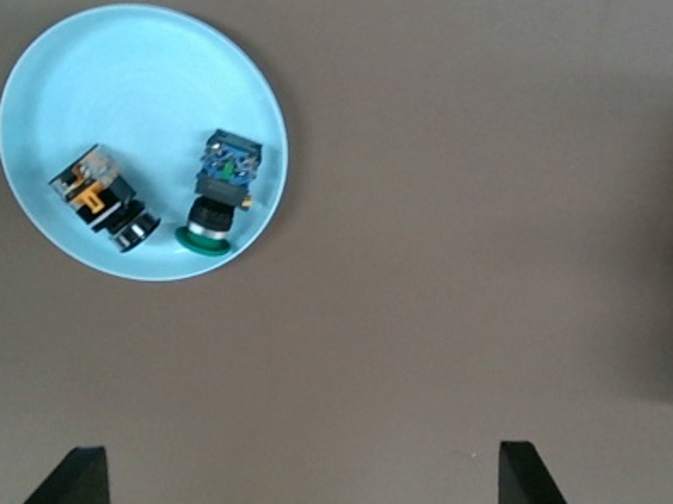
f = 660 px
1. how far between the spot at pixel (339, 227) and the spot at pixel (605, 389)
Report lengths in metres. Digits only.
0.254
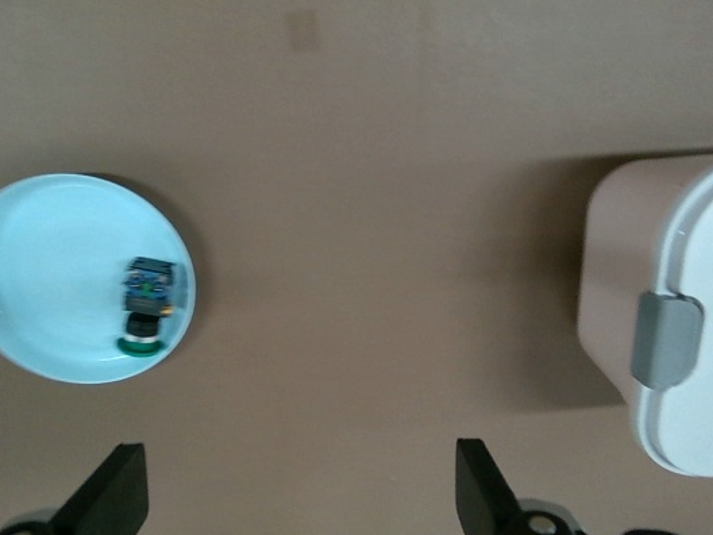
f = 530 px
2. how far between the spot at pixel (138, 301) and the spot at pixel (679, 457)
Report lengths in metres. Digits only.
0.421
